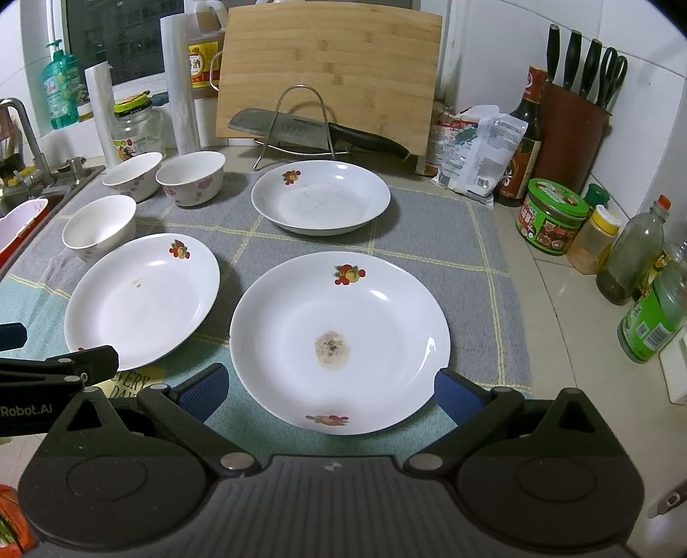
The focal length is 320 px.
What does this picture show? A robot gripper reaches over a kitchen counter set with white plates and bowls on a cloth, with a cutting board, knives, bottles and jars around them.
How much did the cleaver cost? Can't tell from the photo.
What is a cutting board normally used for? It gives a surface for chopping and slicing food.
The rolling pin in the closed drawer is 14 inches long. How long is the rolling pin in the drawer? The rolling pin is 14 inches long.
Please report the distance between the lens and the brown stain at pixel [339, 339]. approximately 27.6 cm
